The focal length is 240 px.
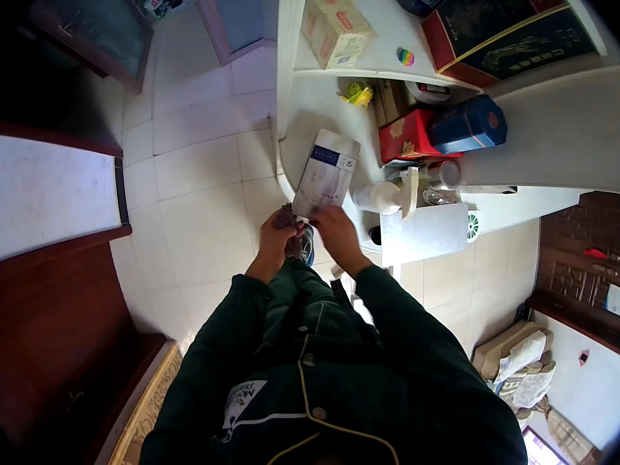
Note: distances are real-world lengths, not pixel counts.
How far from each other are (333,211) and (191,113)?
135.8 cm

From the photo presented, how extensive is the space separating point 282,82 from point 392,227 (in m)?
0.457

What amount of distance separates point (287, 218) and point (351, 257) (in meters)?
0.147

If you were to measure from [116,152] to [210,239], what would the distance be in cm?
95.7

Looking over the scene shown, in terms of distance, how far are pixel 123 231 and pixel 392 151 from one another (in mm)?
1605

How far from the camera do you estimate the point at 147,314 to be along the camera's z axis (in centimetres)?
132.6

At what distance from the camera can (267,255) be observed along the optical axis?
43.0 cm

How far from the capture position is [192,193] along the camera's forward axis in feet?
4.401

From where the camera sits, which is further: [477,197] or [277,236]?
[477,197]

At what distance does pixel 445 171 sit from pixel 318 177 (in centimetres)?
28.4

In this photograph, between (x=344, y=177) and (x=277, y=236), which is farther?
(x=344, y=177)

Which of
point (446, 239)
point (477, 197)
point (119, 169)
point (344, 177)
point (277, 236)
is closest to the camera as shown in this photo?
point (277, 236)

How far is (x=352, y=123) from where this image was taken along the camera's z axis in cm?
56.8

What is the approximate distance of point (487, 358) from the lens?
1.771 meters

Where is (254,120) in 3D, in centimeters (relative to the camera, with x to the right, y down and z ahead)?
(-34.5, -69.6, 134.3)

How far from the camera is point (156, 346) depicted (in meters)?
1.365

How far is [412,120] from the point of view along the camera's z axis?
414 mm

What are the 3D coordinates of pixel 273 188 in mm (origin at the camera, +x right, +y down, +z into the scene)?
(-218, -264, 1403)

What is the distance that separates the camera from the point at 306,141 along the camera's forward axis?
55.7 cm

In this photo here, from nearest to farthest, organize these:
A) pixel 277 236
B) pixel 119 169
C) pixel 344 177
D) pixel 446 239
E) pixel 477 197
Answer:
pixel 277 236, pixel 344 177, pixel 446 239, pixel 477 197, pixel 119 169

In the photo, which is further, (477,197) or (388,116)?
(477,197)

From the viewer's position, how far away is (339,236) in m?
0.444

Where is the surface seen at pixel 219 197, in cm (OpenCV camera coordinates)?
(-55.8, -21.6, 138.2)
